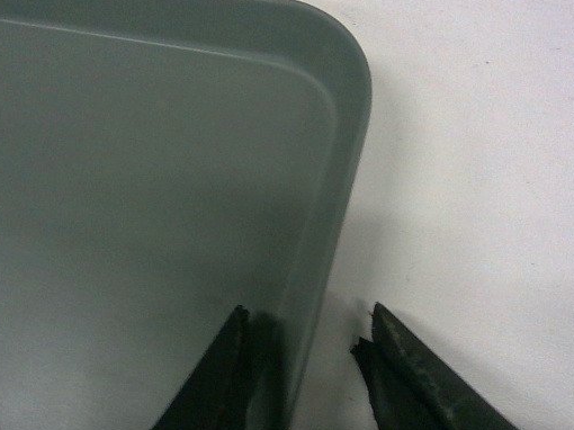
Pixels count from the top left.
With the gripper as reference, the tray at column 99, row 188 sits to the left.
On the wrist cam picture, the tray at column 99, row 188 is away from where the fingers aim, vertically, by 16 millimeters up.
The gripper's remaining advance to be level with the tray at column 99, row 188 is 33 millimeters.
